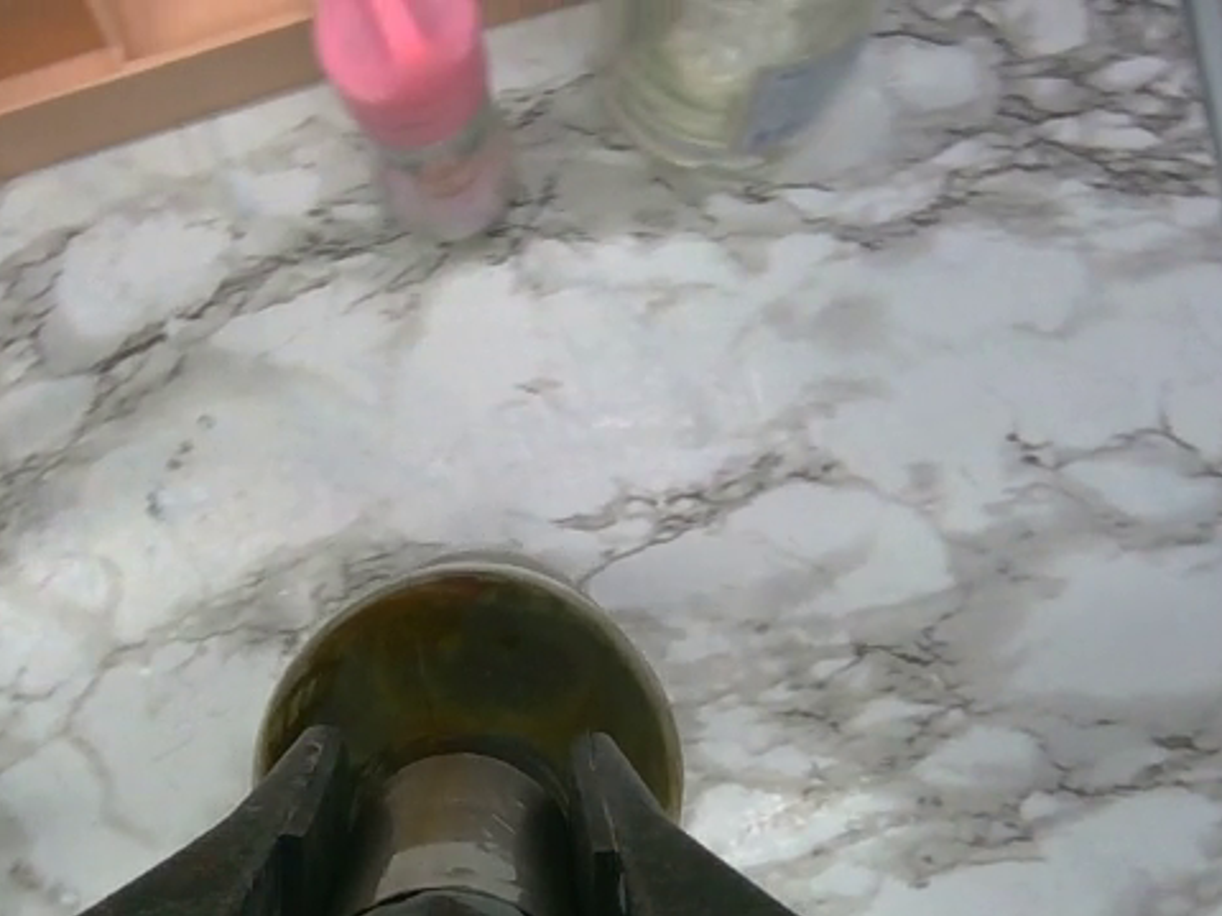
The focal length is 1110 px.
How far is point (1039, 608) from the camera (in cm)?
39.2
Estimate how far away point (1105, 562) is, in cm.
39.0
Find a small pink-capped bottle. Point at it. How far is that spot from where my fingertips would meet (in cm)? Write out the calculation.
Where the fingertips would meet: at (469, 757), depth ≈ 14.9 cm
Small pink-capped bottle: at (401, 49), depth ≈ 27.1 cm
Forward = object depth − fingertip depth = 27.1 − 14.9 = 12.2 cm
Right of the fingertips ≈ -2.1 cm
Down from the fingertips ≈ -15.8 cm
Distance = √(forward² + right² + down²) = √(12.2² + (-2.1)² + (-15.8)²) = 20.1 cm
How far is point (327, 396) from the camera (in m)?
0.405
